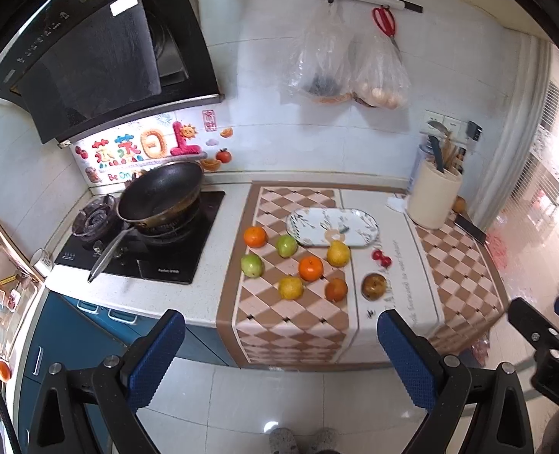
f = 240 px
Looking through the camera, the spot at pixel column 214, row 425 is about 33in away.
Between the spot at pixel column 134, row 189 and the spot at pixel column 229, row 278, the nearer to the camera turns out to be the spot at pixel column 229, row 278.
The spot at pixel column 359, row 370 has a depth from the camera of 41in.
